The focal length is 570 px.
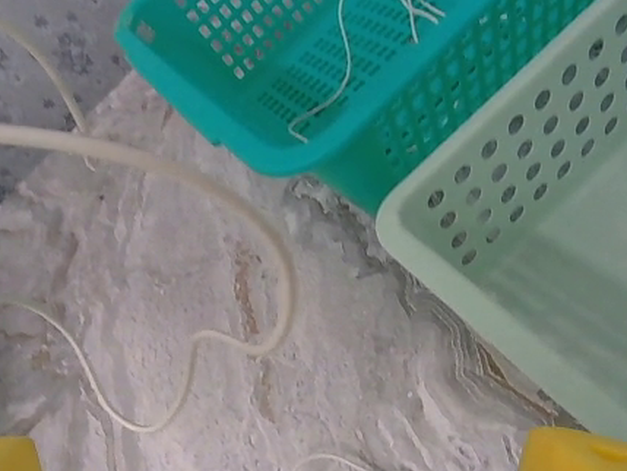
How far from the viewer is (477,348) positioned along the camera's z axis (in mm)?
265

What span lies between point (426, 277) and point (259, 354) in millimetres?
144

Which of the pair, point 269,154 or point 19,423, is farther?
point 19,423

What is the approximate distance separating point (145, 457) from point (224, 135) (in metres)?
0.190

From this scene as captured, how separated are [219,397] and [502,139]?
0.652ft

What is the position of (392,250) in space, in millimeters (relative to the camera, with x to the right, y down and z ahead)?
(29, 6, 213)

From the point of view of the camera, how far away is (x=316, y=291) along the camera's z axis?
324 mm

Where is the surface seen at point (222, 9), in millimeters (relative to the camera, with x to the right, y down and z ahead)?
(-68, -168, 421)

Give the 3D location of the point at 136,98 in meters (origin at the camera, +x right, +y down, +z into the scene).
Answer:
(-0.172, -0.133, 0.545)

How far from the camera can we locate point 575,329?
248 mm

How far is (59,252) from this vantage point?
0.469 m

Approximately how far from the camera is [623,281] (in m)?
0.250

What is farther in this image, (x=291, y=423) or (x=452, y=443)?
(x=291, y=423)

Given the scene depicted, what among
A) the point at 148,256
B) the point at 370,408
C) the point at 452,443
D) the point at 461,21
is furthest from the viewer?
the point at 148,256

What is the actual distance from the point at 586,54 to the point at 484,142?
0.055 metres

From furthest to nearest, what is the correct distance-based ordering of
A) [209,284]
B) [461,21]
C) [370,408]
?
[209,284] → [370,408] → [461,21]

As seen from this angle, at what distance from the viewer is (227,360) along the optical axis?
0.327 metres

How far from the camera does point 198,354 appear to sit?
34.0 centimetres

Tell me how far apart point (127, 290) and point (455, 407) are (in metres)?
0.247

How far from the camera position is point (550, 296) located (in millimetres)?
260

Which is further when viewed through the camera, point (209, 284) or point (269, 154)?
point (209, 284)

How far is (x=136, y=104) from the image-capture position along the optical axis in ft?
1.770

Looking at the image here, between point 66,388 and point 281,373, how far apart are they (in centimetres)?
17.0
